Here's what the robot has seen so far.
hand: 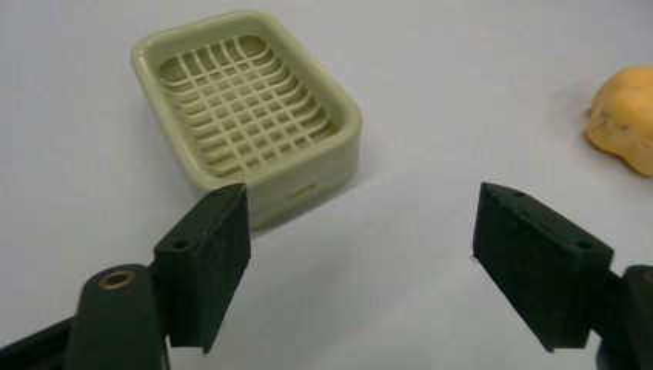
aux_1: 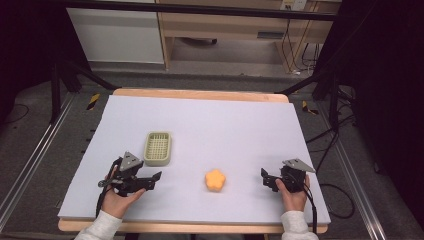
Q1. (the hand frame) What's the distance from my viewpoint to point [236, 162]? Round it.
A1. around 16 cm

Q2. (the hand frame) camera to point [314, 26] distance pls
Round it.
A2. around 25 cm

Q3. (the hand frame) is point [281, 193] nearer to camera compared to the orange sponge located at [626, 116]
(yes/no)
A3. yes

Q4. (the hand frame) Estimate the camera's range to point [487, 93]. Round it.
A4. around 22 cm

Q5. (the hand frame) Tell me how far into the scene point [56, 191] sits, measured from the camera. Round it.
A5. around 16 cm

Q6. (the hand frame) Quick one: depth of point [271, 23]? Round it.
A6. around 20 cm

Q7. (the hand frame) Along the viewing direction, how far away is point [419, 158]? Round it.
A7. around 19 cm

